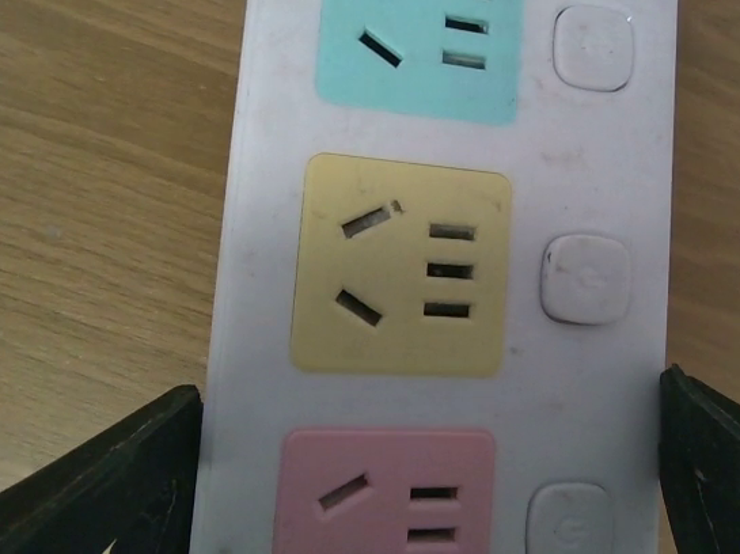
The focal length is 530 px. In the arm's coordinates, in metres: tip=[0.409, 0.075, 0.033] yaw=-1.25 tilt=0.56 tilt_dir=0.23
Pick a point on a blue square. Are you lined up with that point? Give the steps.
Blue square: at (421, 16)
Spot straight below the gripper: (433, 412)
Gap right in the image ≈ -0.003 m
Gap up in the image ≈ 0.068 m
Image right, in the arm's axes = (cos(yaw), sin(yaw)) = (cos(-1.25), sin(-1.25)) = (0.315, -0.949)
Image up, in the arm's axes = (-sin(yaw), cos(yaw)) = (0.949, 0.315)
Move = gap right × image right + gap up × image up = -0.003 × (0.315, -0.949) + 0.068 × (0.949, 0.315) = (0.064, 0.024) m
New position = tip + move = (0.409, 0.075) + (0.064, 0.024) = (0.473, 0.099) m
Length of the move = √(0.064² + 0.024²) = 0.068 m
Lined up (within 0.02 m)? 0.068 ≥ 0.02, so no
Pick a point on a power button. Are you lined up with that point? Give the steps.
Power button: at (569, 513)
Spot straight below the gripper: (433, 412)
Gap right in the image ≈ 0.021 m
Gap up in the image ≈ -0.013 m
Image right, in the arm's axes = (cos(yaw), sin(yaw)) = (cos(-1.25), sin(-1.25)) = (0.315, -0.949)
Image up, in the arm's axes = (-sin(yaw), cos(yaw)) = (0.949, 0.315)
Move = gap right × image right + gap up × image up = 0.021 × (0.315, -0.949) + (-0.013) × (0.949, 0.315) = (-0.006, -0.024) m
New position = tip + move = (0.409, 0.075) + (-0.006, -0.024) = (0.403, 0.051) m
Length of the move = √((-0.006)² + (-0.024)²) = 0.025 m
Lined up (within 0.02 m)? 0.025 ≥ 0.02, so no
